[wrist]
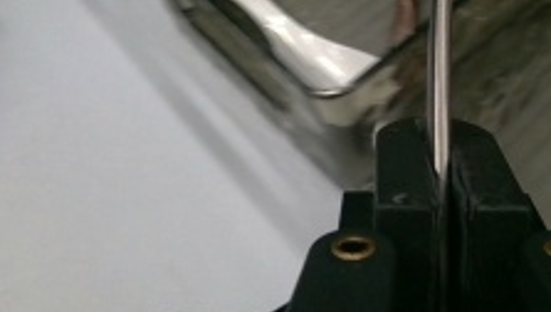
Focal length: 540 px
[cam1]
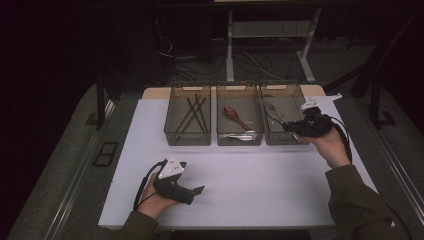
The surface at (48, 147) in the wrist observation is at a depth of 11.0 inches.
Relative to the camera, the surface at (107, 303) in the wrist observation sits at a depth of 9.2 inches.
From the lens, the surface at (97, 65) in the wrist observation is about 11.8 inches away.
